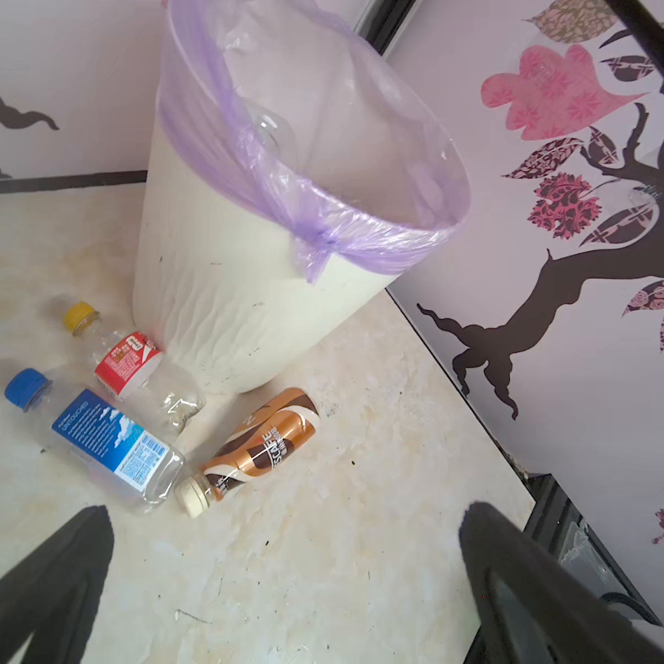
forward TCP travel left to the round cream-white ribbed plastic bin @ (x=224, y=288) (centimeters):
19.9
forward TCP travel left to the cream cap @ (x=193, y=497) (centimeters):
18.1
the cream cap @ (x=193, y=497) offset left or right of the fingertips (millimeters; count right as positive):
-83
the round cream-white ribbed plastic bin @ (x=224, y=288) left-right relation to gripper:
left
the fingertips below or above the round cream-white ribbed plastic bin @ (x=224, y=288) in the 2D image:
below
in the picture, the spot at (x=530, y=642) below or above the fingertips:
below
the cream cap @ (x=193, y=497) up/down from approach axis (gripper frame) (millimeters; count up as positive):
-213
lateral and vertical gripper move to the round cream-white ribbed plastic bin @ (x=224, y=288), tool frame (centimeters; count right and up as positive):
[-4.2, -2.1]
